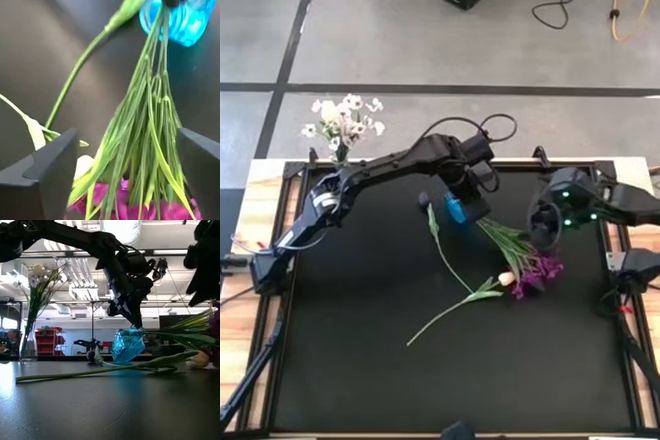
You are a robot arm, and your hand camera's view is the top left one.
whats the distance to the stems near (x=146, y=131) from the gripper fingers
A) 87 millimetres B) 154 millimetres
A
